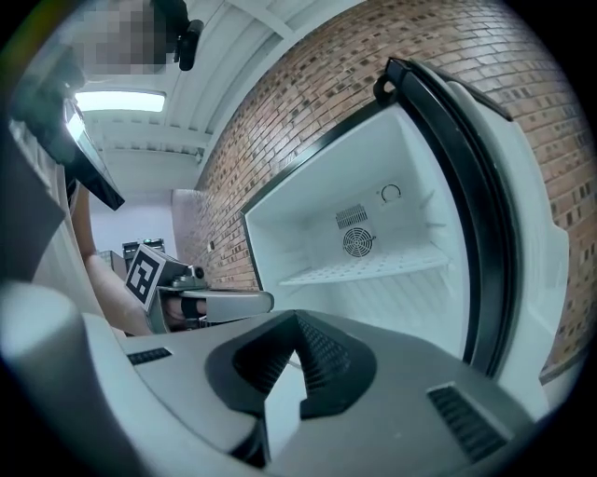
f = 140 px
Prompt: which is nearer, point (340, 274) or point (323, 191)
Reply in plain English.
Response: Point (340, 274), by the look of it.

Prompt: which is nearer, point (280, 154) or point (235, 141)
Reply in plain English.
Response: Point (280, 154), by the look of it.

Prompt: which is nearer, point (230, 235) or point (297, 268)
Reply in plain English.
Response: Point (297, 268), by the look of it.

Prompt: How much is the distance from point (340, 274) to point (280, 154)? [millimeters] Reply in plain English.
Response: approx 675 millimetres

Prompt: Could you check if point (366, 186) is closer to the camera than 100 millimetres? Write 1 for yes and 0 for no.
Response: 0

Prompt: What is the true 3D distance from point (230, 235) to point (323, 191)? [millimeters] Reply in plain English.
Response: My estimate is 1016 millimetres.

Prompt: Work out how far point (366, 186) is from point (235, 141). [millimeters] Reply in plain English.
Response: Around 1129 millimetres.

